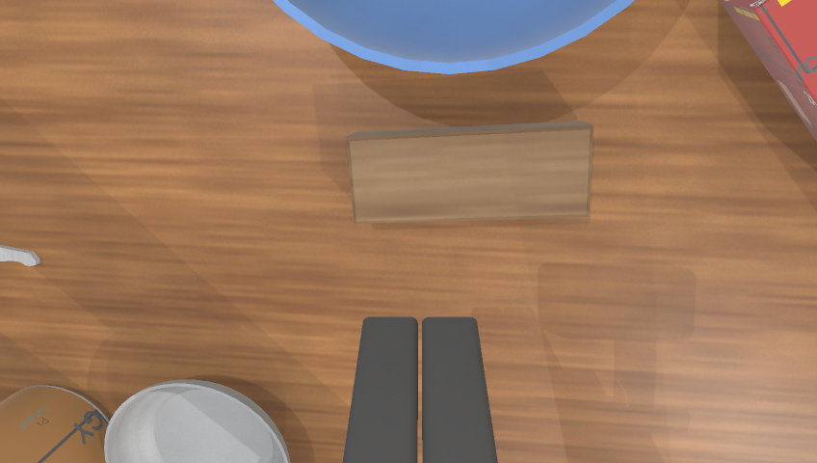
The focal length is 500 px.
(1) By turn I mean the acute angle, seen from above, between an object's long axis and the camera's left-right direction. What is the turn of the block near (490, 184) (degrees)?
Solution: 3
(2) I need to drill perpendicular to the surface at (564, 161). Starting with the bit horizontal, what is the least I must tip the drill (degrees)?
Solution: 90
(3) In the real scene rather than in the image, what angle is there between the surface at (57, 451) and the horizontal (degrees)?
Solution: 90
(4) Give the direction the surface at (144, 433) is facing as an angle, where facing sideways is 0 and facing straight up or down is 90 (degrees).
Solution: 50
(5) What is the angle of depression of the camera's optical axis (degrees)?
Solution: 73
